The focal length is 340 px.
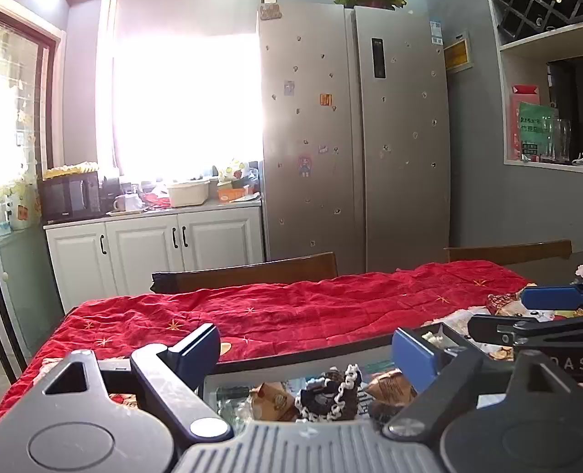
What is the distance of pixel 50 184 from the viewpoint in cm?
169.1

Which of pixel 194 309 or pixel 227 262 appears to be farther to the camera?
pixel 227 262

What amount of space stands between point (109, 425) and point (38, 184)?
7.563 feet

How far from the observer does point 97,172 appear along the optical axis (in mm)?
1702

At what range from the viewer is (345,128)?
4.758ft

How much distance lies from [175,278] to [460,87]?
1580 mm

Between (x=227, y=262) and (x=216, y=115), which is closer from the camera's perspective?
(x=227, y=262)

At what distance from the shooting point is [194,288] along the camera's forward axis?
0.807 m

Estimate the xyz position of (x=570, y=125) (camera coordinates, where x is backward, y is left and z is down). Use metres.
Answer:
(-0.960, -1.101, -0.459)

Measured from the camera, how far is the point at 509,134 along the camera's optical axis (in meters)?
1.182

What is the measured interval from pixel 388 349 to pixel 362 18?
1524 mm

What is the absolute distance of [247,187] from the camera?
1.963 m

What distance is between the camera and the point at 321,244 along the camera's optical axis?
1.547m

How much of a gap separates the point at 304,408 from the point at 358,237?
130.2cm

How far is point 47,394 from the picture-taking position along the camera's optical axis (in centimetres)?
6.5

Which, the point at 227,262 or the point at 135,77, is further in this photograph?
the point at 135,77

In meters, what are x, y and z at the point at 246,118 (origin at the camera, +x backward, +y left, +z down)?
(-2.159, 0.304, -0.783)

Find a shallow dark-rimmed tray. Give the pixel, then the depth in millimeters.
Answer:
[295, 359], 384 millimeters
